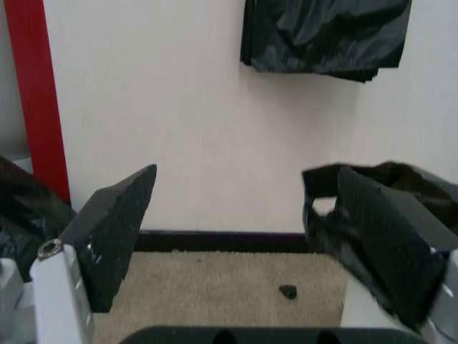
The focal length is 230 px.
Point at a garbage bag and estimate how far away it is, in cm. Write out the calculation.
Location: (346, 39)
Edge pixels: (242, 40), (404, 40)
Size in pixels = 404 − 242 = 162 px
Actual size ≈ 30.5 cm
Distance = focal length × actual size / size in pixels = 230 × 30.5 / 162 = 43.3 cm
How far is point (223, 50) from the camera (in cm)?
53.1
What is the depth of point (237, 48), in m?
0.532
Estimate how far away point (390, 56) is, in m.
0.431
